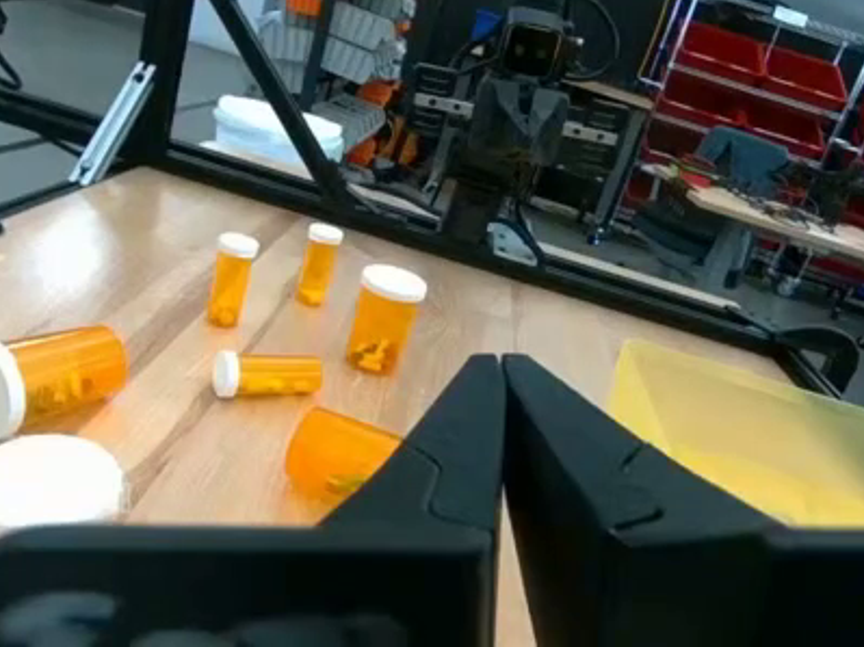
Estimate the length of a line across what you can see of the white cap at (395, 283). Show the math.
Real span ~ 4.3 cm
Endpoints: (361, 275), (424, 291)
Apparent span = sqrt((424 - 361)**2 + (291 - 275)**2) = 65 px
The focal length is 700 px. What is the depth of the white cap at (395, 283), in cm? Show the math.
Distance from the camera = focal length * real span / apparent span = 700 * 4.3 / 65 = 46.3 cm
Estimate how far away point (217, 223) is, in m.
0.67
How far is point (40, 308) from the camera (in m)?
0.44
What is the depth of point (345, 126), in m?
2.96
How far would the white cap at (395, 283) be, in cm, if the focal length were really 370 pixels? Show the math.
Distance from the camera = focal length * real span / apparent span = 370 * 4.3 / 65 = 24.5 cm
